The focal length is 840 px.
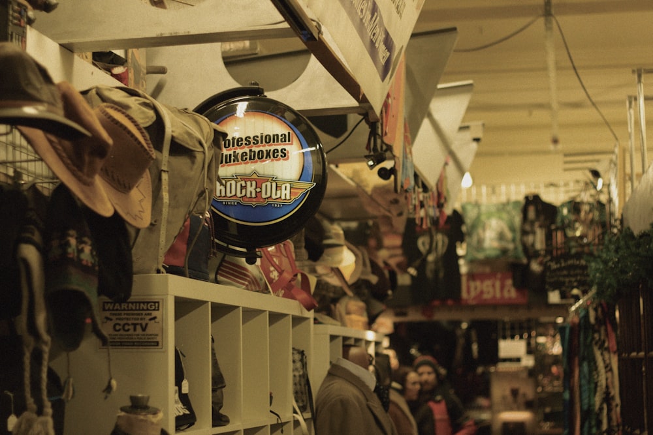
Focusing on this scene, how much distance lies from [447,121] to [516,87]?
4.79 meters

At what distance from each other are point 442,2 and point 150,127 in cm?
617

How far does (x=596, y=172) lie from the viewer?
878 centimetres

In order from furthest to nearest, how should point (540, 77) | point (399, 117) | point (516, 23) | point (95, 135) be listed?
point (540, 77), point (516, 23), point (399, 117), point (95, 135)

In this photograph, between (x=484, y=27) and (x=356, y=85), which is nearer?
(x=356, y=85)

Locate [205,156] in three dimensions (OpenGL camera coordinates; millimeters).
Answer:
(-343, 172, -2367)

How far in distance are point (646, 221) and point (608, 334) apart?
1.93 meters

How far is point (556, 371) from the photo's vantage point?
11.0m

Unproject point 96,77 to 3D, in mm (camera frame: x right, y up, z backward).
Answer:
(-738, 448, -2682)

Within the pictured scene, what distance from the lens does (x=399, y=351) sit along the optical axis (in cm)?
1350

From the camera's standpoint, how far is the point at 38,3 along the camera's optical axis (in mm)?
2264

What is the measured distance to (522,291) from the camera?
1240 centimetres

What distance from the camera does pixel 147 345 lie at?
8.11 ft

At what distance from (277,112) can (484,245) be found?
960 centimetres

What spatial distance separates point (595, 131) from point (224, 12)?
34.9ft

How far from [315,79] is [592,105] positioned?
26.9 ft

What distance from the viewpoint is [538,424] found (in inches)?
410

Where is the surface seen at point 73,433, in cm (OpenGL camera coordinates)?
(-75, -64, -249)

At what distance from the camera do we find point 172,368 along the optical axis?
2449 mm

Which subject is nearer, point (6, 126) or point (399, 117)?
point (6, 126)

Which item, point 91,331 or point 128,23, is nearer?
point 91,331

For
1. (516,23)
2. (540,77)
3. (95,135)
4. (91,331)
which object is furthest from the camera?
(540,77)

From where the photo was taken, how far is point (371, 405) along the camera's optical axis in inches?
193
